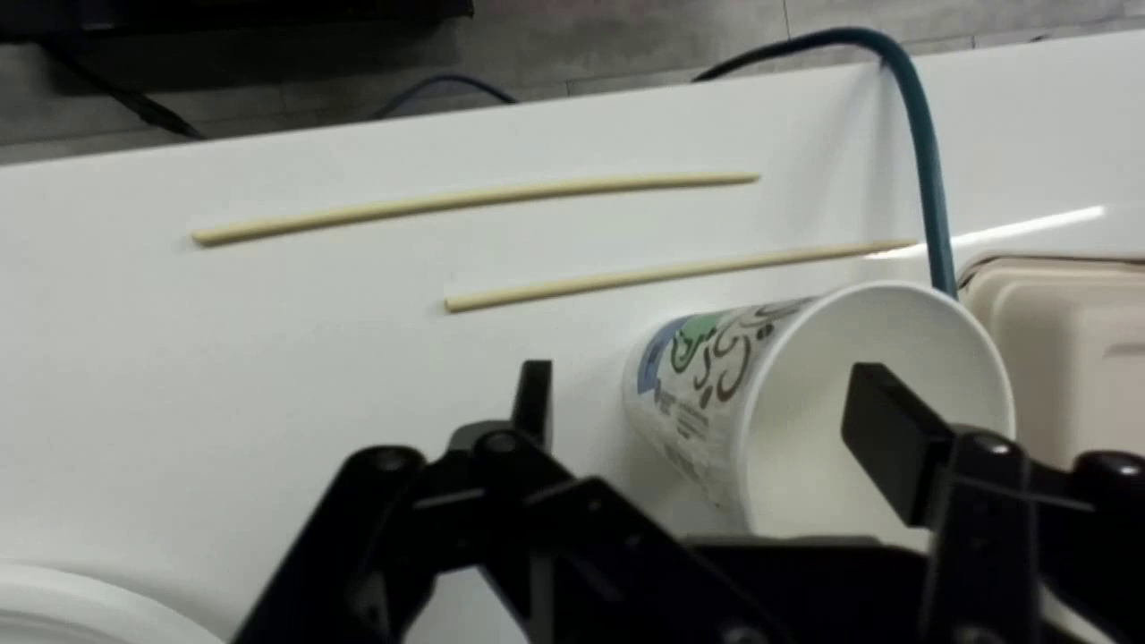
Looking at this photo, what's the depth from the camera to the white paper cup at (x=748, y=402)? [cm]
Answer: 15.7
